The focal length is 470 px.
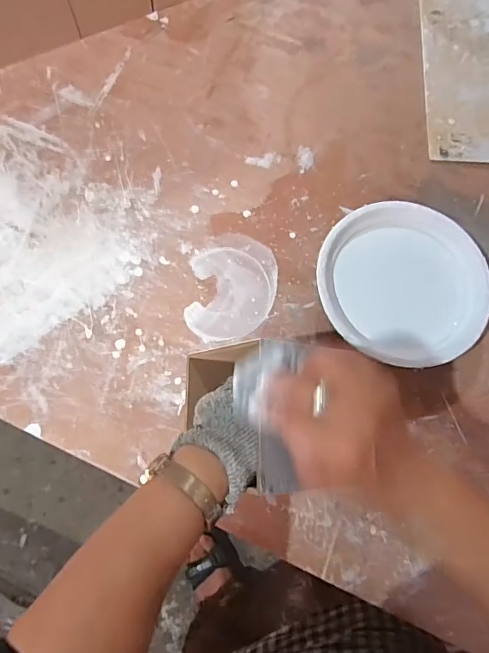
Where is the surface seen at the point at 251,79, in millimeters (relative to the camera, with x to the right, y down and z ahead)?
(10, -328, 587)

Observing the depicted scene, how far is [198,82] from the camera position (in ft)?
1.913

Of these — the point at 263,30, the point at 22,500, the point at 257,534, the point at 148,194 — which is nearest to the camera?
the point at 257,534

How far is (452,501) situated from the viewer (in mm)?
306

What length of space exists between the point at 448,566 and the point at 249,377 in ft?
0.555

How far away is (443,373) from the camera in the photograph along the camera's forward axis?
1.669 ft

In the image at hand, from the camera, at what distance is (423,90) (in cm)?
59.1

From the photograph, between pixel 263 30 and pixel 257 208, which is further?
pixel 263 30

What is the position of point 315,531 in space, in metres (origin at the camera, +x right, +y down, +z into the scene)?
(0.068, 0.194, 0.476)

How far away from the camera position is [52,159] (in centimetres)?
55.3

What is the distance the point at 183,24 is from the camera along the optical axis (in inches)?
23.82

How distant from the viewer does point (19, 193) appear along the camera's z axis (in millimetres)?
539

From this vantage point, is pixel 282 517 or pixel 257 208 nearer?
pixel 282 517

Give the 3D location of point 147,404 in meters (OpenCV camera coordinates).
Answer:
(-0.102, 0.079, 0.495)

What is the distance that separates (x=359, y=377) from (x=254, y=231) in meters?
0.287

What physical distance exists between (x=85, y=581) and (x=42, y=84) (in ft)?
1.893

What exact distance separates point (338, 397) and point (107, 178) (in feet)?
1.341

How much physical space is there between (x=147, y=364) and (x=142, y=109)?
0.328 m

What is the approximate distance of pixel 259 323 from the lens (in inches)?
20.36

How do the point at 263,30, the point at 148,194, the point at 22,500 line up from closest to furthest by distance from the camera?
the point at 148,194 → the point at 263,30 → the point at 22,500

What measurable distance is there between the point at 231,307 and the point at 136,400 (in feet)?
0.464

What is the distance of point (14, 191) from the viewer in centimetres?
54.0
